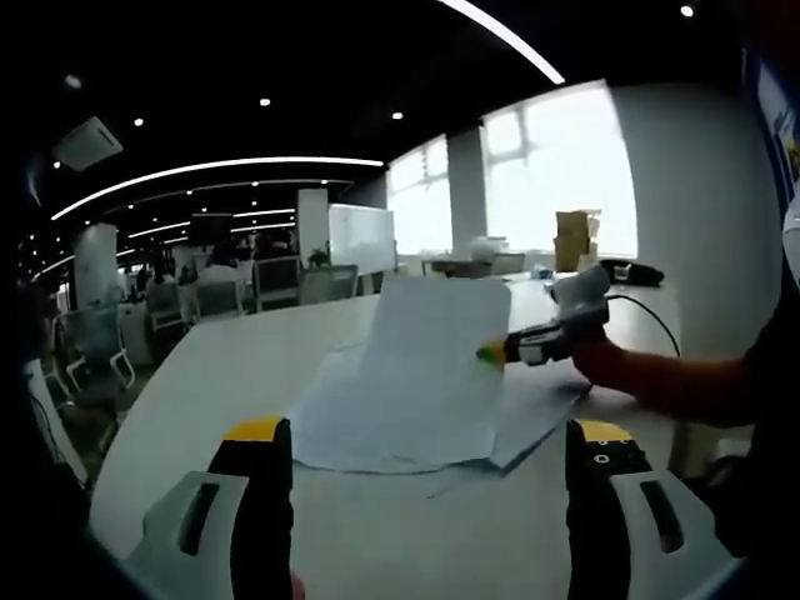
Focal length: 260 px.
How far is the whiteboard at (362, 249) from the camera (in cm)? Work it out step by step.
Real span ~ 60.1 cm
Endpoints: (362, 206), (362, 274)
Span in the image = 274 - 206 = 68 px
Distance = focal length * real span / span in the image = 260 * 60.1 / 68 = 229.8 cm
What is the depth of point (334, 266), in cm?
134.9
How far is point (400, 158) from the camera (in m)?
4.26
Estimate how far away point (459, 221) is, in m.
3.38
